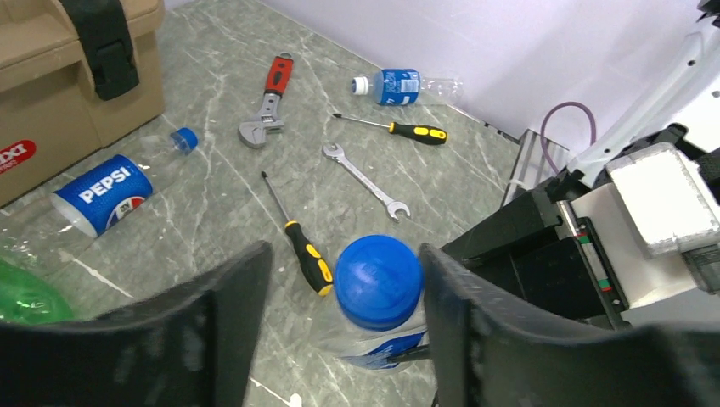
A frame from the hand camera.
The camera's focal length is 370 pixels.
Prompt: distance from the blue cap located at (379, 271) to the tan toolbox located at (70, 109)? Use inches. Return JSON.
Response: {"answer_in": 17.5}

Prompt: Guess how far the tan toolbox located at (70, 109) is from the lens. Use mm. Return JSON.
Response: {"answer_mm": 396}

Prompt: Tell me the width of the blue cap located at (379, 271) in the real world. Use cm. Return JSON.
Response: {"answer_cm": 2.8}

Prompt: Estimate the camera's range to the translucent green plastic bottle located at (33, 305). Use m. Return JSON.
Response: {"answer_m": 0.317}

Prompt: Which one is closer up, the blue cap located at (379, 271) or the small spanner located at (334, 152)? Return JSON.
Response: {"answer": "blue cap"}

